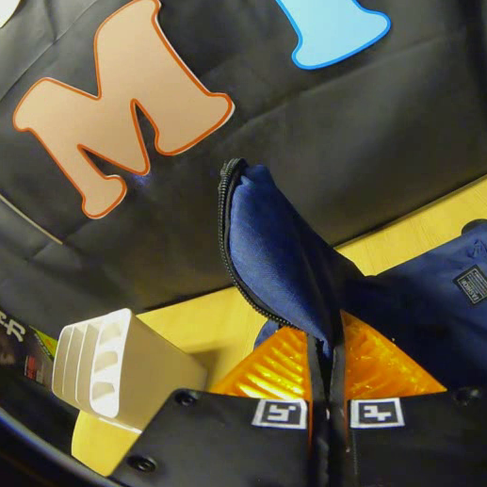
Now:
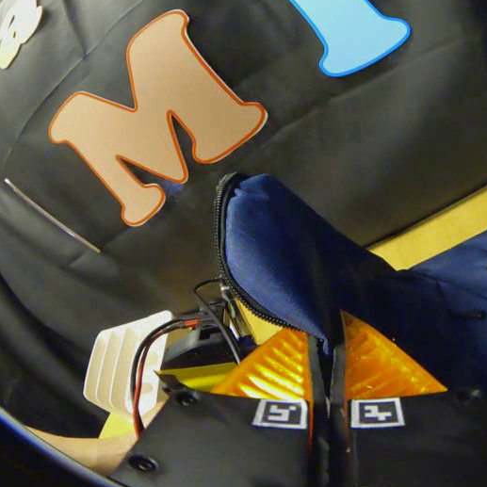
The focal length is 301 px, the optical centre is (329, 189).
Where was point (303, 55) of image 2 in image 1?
[276, 45]
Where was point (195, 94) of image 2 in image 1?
[161, 83]
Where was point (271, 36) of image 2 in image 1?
[244, 24]
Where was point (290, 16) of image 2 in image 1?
[266, 5]
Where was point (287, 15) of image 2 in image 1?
[263, 4]
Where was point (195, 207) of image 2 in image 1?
[156, 200]
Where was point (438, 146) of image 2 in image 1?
[411, 146]
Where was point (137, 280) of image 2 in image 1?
[100, 273]
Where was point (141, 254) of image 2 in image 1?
[103, 247]
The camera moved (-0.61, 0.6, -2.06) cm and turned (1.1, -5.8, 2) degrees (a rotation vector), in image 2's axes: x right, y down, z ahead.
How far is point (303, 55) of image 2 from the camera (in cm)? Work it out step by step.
Match in image 1: (276, 45)
Lens distortion: too large to triangulate
Depth ≈ 39.9 cm
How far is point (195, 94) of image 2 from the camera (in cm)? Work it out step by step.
Match in image 1: (161, 83)
Lens distortion: too large to triangulate
Depth ≈ 41.3 cm
